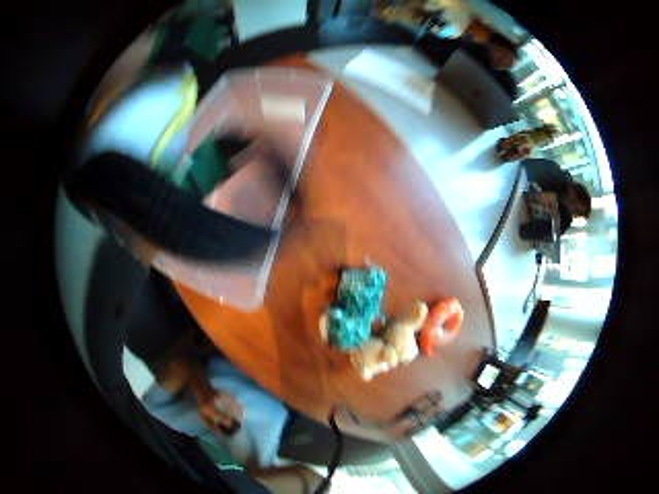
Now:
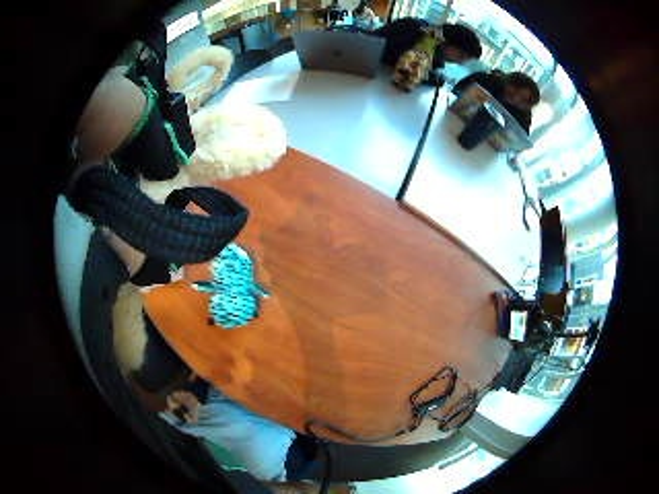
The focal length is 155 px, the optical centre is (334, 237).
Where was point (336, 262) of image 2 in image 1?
[430, 299]
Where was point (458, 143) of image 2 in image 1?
[518, 228]
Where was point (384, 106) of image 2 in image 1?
[491, 169]
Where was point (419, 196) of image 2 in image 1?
[488, 267]
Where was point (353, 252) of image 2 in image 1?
[441, 294]
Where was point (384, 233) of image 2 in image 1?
[461, 286]
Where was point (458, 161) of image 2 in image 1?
[513, 245]
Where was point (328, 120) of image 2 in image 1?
[458, 162]
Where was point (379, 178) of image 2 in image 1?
[473, 240]
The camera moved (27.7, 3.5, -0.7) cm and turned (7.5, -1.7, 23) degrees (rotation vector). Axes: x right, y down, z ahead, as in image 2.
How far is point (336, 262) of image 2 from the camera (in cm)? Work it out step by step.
In image 1: (430, 299)
Lens distortion: too large to triangulate
Estimated depth ≈ 29.9 cm
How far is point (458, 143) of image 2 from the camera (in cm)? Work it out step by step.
In image 1: (518, 228)
Lens distortion: too large to triangulate
Estimated depth ≈ 37.0 cm
